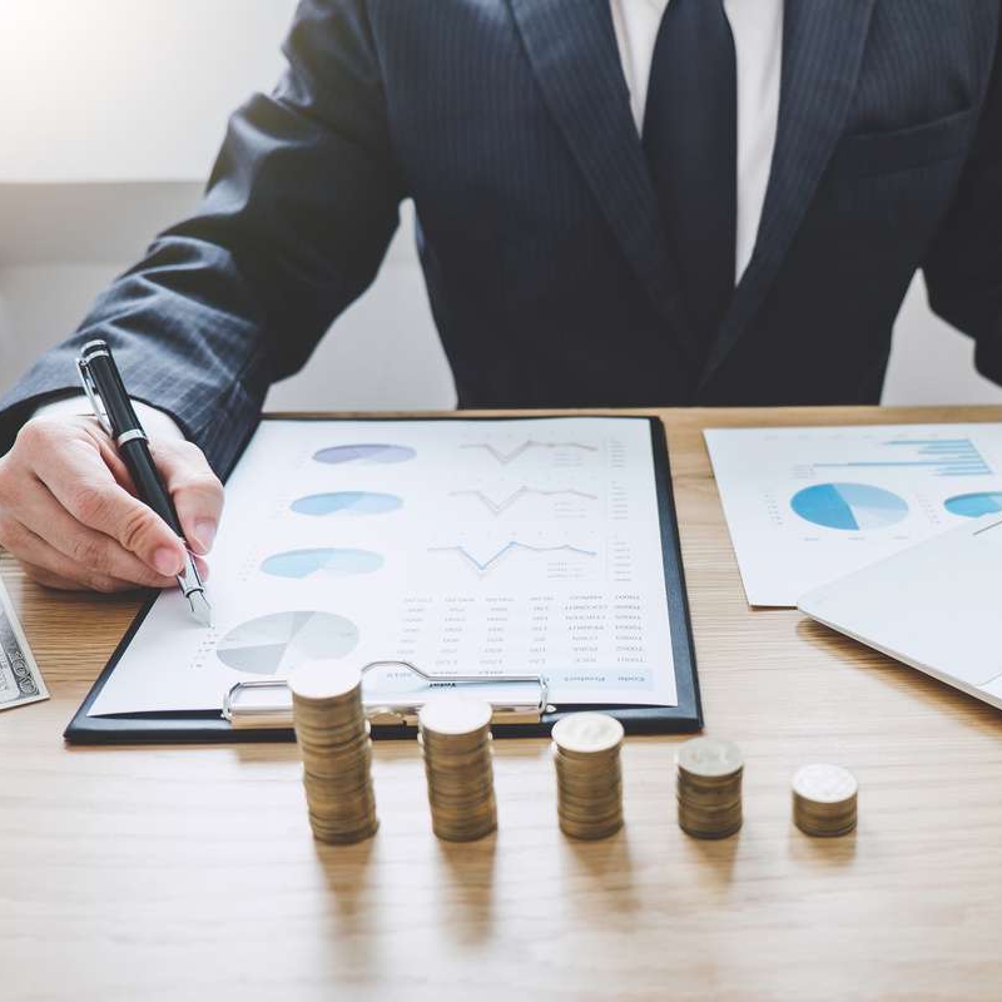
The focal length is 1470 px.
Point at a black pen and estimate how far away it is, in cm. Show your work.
Position in the image: (137, 456)
Opposite edges: (85, 345), (209, 624)
Apparent size = √((209 − 85)² + (624 − 345)²) = 305 px
Real size ≈ 12.6 cm
Depth = focal length × real size ÷ apparent size = 1470 × 12.6 ÷ 305 = 60.7 cm
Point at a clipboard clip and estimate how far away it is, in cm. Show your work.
Position in the image: (393, 698)
Opposite edges: (226, 700), (547, 692)
Apparent size = √((547 − 226)² + (700 − 692)²) = 321 px
Real size ≈ 11.2 cm
Depth = focal length × real size ÷ apparent size = 1470 × 11.2 ÷ 321 = 51.3 cm
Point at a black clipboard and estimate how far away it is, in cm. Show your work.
Position in the image: (631, 717)
Opposite edges: (63, 730), (680, 586)
Apparent size = √((680 − 63)² + (730 − 586)²) = 634 px
Real size ≈ 21.9 cm
Depth = focal length × real size ÷ apparent size = 1470 × 21.9 ÷ 634 = 50.8 cm
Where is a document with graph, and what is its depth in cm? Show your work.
Position in the image: (427, 562)
Opposite edges: (152, 608), (661, 535)
Apparent size = √((661 − 152)² + (608 − 535)²) = 514 px
Real size ≈ 21.1 cm
Depth = focal length × real size ÷ apparent size = 1470 × 21.1 ÷ 514 = 60.3 cm
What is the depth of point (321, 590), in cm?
58.1
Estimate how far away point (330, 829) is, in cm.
45.8
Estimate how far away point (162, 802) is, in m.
0.477
